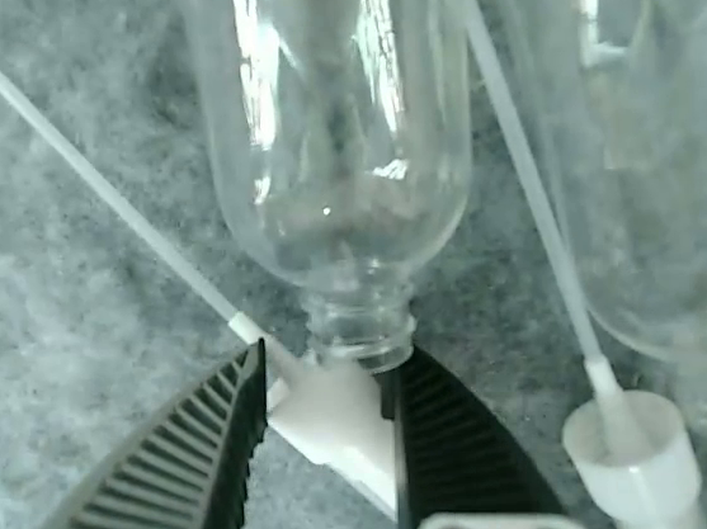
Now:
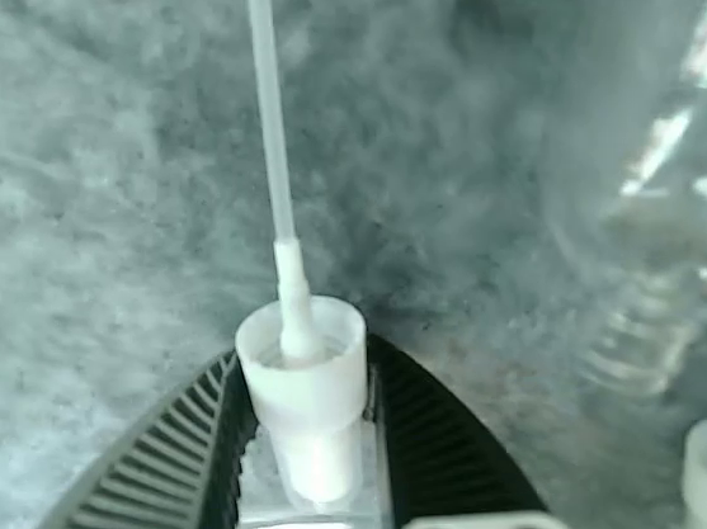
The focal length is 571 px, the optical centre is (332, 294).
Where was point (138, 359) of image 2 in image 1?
[21, 444]
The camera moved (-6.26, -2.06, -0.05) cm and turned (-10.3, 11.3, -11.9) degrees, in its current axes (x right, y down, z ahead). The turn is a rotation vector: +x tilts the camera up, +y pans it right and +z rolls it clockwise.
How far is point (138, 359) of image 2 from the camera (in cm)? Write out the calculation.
Match in image 1: (21, 444)
Lens distortion: small
With the camera's turn undone = (21, 444) rotated by (10.3, -11.3, 11.9) degrees = (-153, 265)
Disparity in x = -153 − 138 = -291 px
Pixels from centre = -153 − 332 = -485 px
Depth = (focal length × move right − pixels from centre × move ahead) ÷ disparity = (571 × (-6.26) − (-485) × (-0.05)) ÷ (-291) = (-3574.46 − 24.25) ÷ (-291) = -3598.71 ÷ (-291) = 12.4 cm
